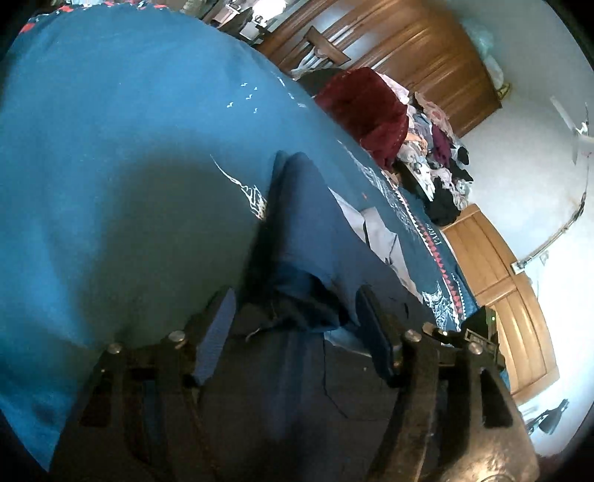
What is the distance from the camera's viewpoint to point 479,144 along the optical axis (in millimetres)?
1562

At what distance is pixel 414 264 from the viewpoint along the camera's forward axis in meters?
0.519

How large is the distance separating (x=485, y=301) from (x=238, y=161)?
150.9cm

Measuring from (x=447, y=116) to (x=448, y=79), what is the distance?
0.389 m

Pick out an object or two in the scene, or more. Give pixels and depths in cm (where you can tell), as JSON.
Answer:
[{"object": "dark navy garment", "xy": [307, 230]}, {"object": "dark red folded cloth", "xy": [363, 108], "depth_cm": 121.6}]

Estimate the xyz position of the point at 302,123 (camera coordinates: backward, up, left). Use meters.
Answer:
(-0.431, 0.232, -0.018)

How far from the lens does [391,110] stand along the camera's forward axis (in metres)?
1.203

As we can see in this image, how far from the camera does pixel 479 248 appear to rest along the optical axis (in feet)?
3.913

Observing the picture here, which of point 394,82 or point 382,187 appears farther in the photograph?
point 394,82

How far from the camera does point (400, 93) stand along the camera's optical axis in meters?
1.381

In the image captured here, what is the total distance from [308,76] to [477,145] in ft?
5.832

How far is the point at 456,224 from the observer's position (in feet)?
4.656

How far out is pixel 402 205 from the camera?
42.04 inches

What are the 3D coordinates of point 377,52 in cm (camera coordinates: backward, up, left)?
(-133.7, 151.1, -69.0)

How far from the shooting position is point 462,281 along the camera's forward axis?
2.783 ft

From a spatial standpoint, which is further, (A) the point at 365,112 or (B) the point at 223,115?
(A) the point at 365,112

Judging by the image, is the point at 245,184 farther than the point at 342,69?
No

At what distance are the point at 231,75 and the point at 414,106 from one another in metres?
1.937
